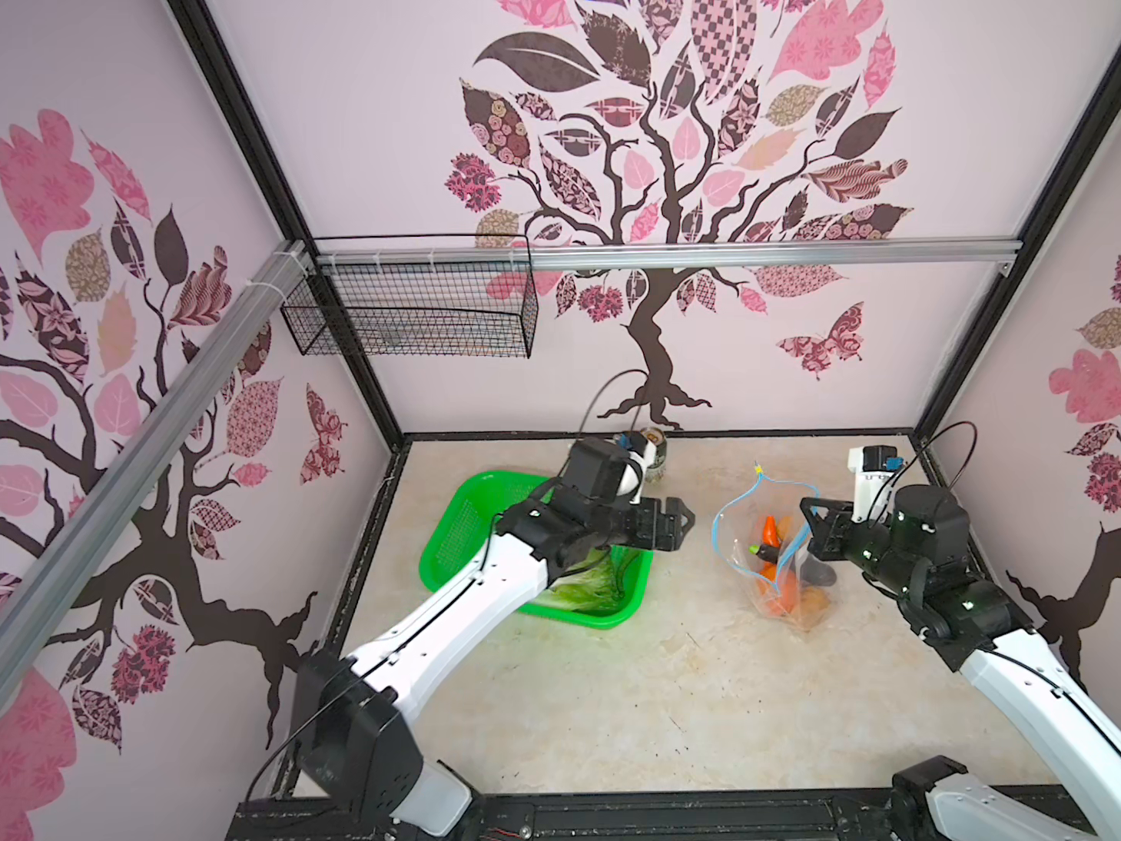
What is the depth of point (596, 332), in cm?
109.3
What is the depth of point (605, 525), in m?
0.658
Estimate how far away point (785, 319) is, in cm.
107.5
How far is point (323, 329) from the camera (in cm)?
93.9
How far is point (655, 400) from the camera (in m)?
1.233
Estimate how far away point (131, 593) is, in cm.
62.6
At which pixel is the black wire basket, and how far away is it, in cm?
(352, 297), 96.5 cm
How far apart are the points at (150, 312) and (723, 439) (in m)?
0.961
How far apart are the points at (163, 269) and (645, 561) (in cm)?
74.3
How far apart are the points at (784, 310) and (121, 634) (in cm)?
108.2
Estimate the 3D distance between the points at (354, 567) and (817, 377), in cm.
102.5
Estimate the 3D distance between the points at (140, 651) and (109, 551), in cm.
14.1
